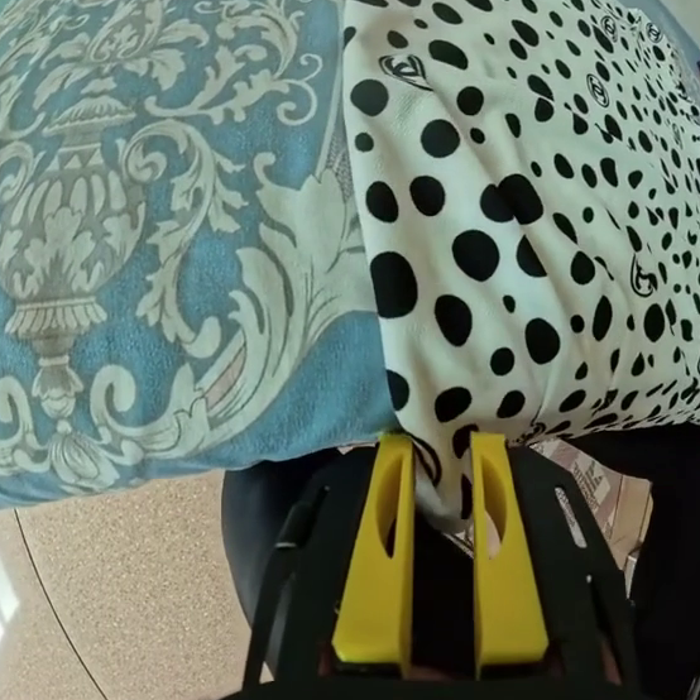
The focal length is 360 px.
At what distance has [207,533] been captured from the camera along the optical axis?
3.183ft

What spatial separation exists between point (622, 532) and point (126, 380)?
268.3cm

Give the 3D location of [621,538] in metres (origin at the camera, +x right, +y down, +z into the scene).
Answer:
(1.797, 1.190, 1.661)

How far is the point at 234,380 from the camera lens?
21.0 centimetres

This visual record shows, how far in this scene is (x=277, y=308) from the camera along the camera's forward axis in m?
0.220

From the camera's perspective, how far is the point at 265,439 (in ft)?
0.748

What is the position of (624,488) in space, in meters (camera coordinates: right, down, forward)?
(1.724, 0.795, 1.664)

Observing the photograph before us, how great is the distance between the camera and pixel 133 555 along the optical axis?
2.920 feet

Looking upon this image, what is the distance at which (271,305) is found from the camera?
219mm

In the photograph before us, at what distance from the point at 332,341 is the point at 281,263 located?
59 mm

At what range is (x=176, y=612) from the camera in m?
0.913

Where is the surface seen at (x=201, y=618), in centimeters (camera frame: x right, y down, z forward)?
(-56.3, 83.5, 93.7)

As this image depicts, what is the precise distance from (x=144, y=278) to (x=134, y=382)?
59mm

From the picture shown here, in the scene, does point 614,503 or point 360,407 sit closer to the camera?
point 360,407

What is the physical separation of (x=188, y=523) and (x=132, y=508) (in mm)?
182

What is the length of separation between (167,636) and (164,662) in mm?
133

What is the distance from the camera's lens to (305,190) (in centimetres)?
23.6

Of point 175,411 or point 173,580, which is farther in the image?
point 173,580

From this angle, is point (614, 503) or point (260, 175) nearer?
point (260, 175)

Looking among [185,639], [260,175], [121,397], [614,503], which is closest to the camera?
[121,397]

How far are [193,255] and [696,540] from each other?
0.896 m

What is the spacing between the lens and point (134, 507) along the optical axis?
909 millimetres

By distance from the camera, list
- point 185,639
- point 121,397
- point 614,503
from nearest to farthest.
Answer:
1. point 121,397
2. point 185,639
3. point 614,503
